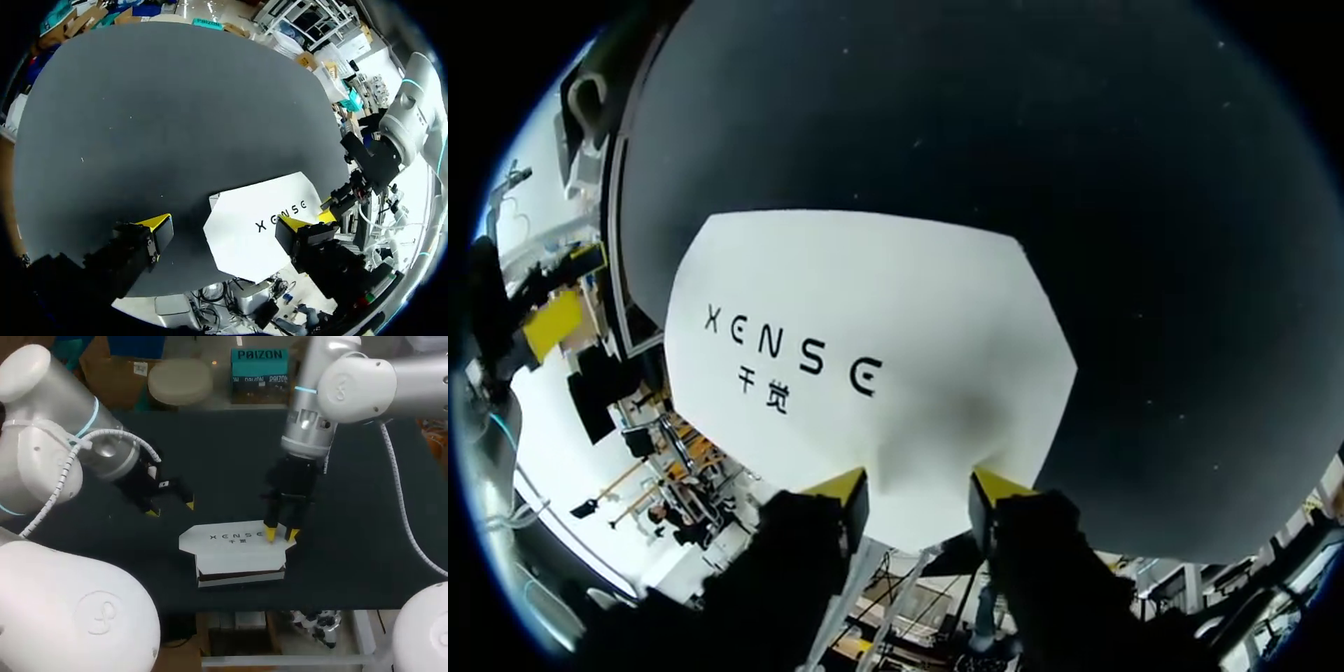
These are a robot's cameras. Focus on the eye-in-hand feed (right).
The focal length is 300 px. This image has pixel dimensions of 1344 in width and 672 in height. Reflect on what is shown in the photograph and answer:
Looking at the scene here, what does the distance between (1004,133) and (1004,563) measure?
0.560ft

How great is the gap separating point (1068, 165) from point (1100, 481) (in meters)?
0.19

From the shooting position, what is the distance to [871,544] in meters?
0.81

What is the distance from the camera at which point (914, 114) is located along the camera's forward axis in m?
0.12

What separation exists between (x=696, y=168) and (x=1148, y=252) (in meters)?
0.37

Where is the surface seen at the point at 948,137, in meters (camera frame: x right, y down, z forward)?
(0.017, -0.111, 0.117)

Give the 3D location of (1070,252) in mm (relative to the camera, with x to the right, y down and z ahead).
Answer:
(74, -50, 120)

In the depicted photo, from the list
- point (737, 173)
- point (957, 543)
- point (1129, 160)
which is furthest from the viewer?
point (957, 543)

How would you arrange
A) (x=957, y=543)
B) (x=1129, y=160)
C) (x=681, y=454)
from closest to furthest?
1. (x=1129, y=160)
2. (x=957, y=543)
3. (x=681, y=454)

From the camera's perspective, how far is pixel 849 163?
14.0 centimetres

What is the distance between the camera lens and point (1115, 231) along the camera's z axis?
10.6 centimetres

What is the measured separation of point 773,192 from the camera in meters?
0.17

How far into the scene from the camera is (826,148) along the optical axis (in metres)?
0.14

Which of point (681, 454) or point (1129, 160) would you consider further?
point (681, 454)

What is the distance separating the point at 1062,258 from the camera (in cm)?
12.2

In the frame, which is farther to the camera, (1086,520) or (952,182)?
(1086,520)

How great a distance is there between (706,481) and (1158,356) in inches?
150.82

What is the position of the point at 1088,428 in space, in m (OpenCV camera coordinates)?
(0.103, 0.042, 0.150)

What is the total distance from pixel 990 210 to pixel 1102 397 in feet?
0.38

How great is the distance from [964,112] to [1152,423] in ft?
0.66

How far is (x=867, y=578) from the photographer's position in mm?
708

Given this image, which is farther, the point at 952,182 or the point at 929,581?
the point at 929,581

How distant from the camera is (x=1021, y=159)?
4.32 inches
